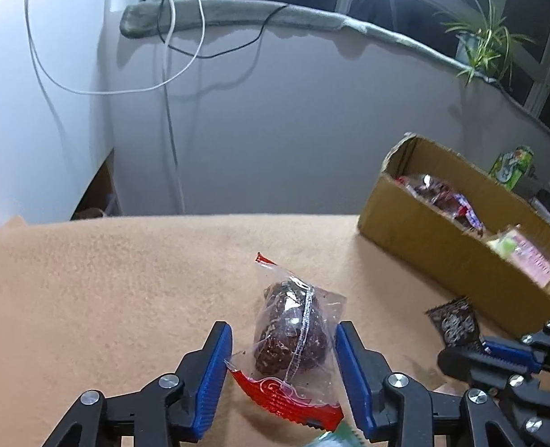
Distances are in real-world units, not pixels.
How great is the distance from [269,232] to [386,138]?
0.545 meters

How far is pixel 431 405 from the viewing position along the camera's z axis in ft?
0.184

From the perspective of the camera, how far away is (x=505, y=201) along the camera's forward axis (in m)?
0.256

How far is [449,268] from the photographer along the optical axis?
0.607 feet

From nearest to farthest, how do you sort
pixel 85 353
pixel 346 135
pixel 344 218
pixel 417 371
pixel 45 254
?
pixel 85 353, pixel 417 371, pixel 45 254, pixel 344 218, pixel 346 135

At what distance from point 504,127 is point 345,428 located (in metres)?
0.937

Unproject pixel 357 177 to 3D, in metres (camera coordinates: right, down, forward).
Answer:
(0.217, -0.125, 0.702)

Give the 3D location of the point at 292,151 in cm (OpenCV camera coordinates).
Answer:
(4.0, -16.9, 63.0)

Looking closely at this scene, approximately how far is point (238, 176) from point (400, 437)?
25.37 inches

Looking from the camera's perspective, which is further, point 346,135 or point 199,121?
point 346,135

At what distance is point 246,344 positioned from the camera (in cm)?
14.7

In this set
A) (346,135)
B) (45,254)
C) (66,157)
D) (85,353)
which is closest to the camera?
(85,353)

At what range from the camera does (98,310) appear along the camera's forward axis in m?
0.144

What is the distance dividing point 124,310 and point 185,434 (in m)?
0.115

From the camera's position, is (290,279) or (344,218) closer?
(290,279)

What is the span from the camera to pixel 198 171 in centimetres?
63.3

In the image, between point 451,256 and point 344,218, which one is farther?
point 344,218

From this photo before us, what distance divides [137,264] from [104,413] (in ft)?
0.429

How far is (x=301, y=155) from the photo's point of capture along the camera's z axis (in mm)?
641

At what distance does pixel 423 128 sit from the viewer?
2.009 feet

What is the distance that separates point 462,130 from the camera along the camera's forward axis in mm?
618

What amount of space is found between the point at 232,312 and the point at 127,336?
68 millimetres

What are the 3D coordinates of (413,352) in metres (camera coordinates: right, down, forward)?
(0.094, 0.085, 0.155)
